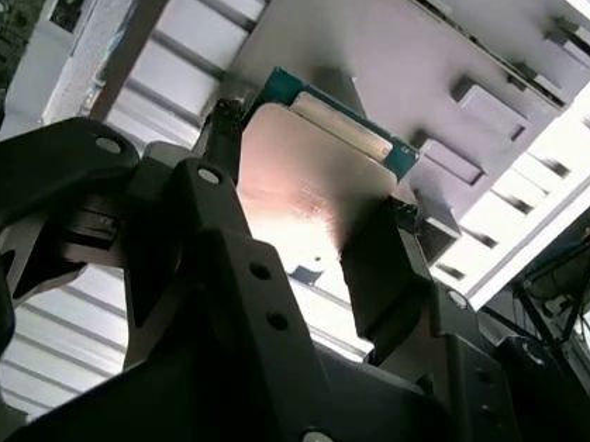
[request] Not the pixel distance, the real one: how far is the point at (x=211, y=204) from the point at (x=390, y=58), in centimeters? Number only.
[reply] 31.9
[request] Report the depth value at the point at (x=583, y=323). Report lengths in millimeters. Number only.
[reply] 1507
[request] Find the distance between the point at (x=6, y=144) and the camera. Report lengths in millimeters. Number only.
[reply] 91
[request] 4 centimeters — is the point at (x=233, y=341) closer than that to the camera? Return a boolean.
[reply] False
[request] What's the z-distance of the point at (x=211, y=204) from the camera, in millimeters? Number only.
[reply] 99
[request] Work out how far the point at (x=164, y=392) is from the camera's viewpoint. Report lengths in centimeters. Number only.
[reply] 6.9
